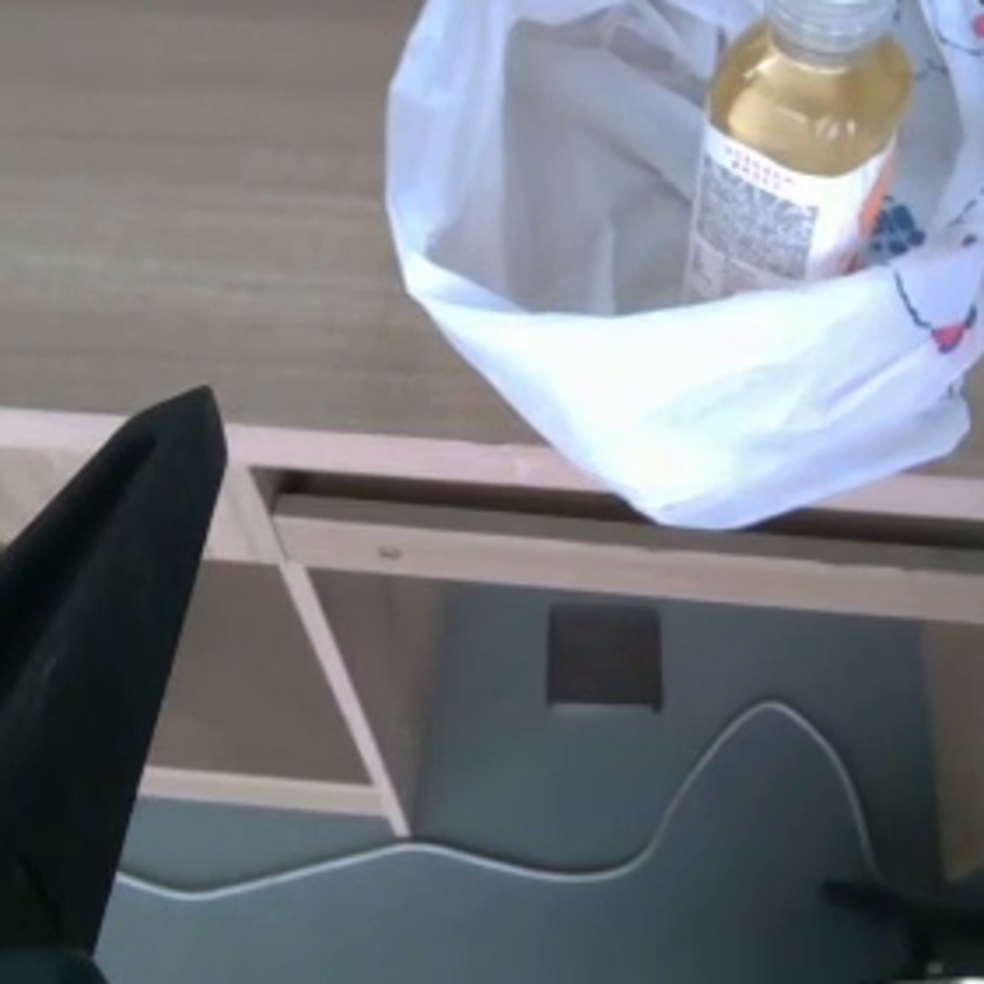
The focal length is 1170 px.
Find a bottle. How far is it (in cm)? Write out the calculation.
Pixel: (810, 78)
Endpoints: (707, 106), (898, 132)
Span in the image = sqrt((898 - 707)^2 + (132 - 106)^2) = 193 px
Physical span: about 5.9 cm
Depth = focal length * physical span / span in the image = 1170 * 5.9 / 193 = 35.8 cm
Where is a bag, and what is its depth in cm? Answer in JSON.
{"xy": [747, 400], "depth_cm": 36.3}
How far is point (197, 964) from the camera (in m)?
0.962
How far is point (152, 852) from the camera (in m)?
1.017
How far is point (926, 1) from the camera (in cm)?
47.6
